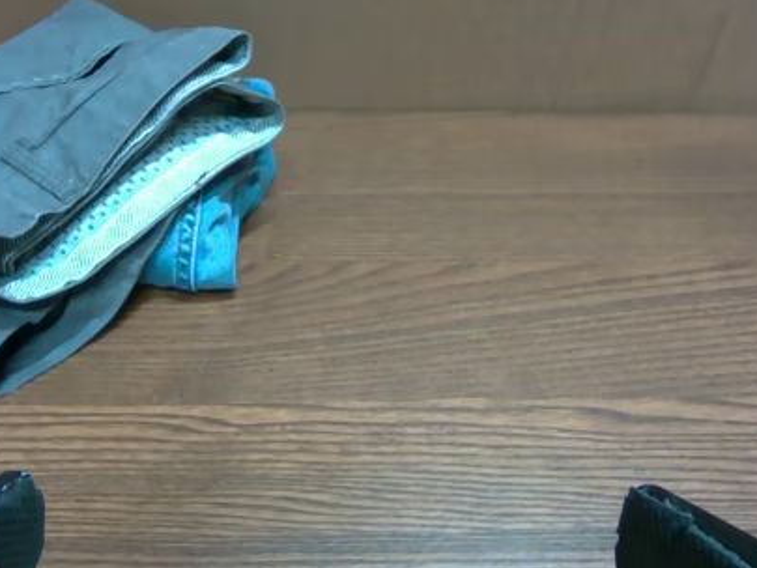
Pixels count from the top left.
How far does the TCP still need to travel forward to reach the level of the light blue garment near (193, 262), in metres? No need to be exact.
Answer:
0.26 m.
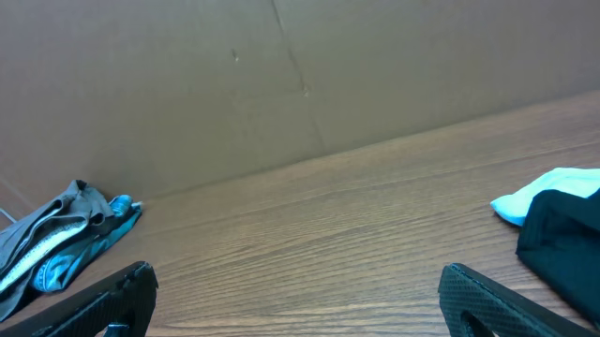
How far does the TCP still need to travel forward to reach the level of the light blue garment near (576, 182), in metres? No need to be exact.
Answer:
0.22 m.
